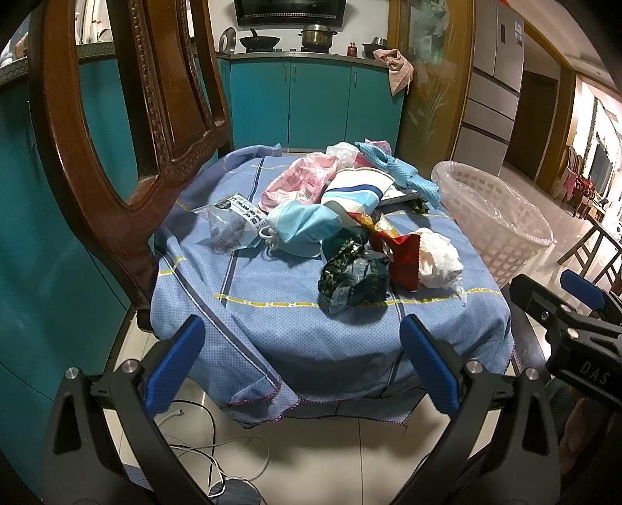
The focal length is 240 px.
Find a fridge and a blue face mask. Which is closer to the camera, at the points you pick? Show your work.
Fridge: at (486, 125), depth ≈ 124.4 cm
Blue face mask: at (296, 227), depth ≈ 23.5 cm
Comparison: 23.5 < 124.4
Closer to the camera: blue face mask
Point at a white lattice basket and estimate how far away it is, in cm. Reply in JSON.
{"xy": [502, 225], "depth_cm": 24.7}
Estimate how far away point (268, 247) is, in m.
0.271
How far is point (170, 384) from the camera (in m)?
0.069
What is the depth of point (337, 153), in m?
0.363
